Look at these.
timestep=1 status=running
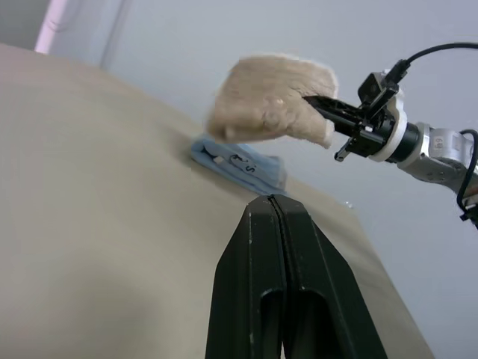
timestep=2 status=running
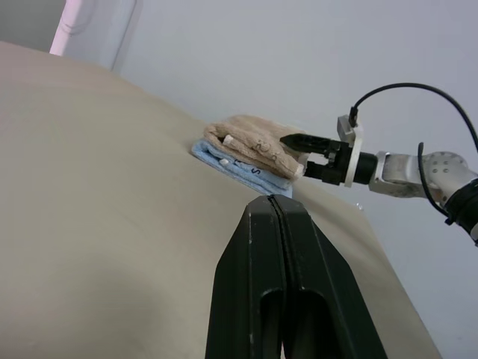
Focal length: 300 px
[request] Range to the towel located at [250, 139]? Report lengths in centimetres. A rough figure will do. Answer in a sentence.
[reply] Relative to the camera, the towel located at [250, 139] sits at a depth of 42 centimeters.
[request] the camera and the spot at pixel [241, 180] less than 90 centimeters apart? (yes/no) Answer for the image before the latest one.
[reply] yes
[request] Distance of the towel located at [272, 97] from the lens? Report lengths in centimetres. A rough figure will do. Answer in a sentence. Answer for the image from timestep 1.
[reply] The camera is separated from the towel located at [272, 97] by 29 centimeters.
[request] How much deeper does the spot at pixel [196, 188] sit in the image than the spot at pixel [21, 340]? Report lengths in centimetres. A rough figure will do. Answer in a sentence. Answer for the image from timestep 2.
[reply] Behind the spot at pixel [21, 340], at a greater camera distance, sits the spot at pixel [196, 188], by 22 centimeters.
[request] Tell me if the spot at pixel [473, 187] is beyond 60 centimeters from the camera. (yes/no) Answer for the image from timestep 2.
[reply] no
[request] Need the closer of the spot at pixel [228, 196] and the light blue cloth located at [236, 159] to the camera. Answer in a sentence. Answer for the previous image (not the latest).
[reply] Between the spot at pixel [228, 196] and the light blue cloth located at [236, 159], the lens is nearest to the spot at pixel [228, 196].
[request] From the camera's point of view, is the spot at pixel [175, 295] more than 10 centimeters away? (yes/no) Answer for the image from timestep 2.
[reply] yes
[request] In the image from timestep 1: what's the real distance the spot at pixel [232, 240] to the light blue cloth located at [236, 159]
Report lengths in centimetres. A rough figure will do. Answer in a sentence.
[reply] The distance of the spot at pixel [232, 240] from the light blue cloth located at [236, 159] is about 36 centimeters.
